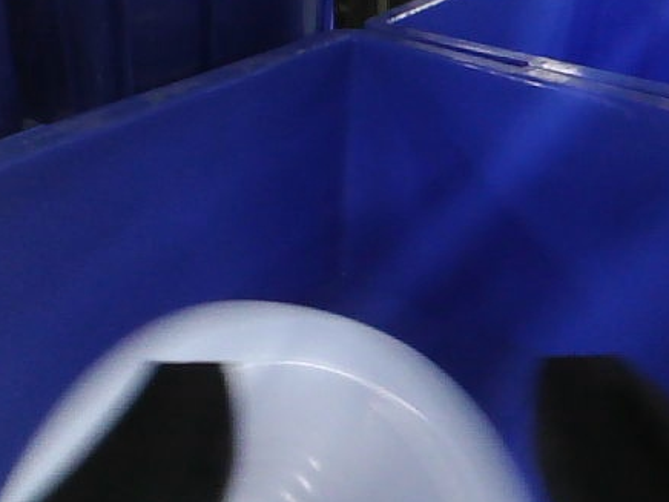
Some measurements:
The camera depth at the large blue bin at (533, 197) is 43.0 centimetres.
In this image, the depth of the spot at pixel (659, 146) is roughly 37.7 centimetres.
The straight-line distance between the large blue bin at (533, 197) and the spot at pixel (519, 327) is 9.0 centimetres.
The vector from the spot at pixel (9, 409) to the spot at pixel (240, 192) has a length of 15.0 centimetres.
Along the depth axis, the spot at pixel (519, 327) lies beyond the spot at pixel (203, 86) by 11.4 centimetres.
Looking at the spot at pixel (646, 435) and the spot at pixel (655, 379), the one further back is the spot at pixel (655, 379).
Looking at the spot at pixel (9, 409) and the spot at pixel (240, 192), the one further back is the spot at pixel (240, 192).
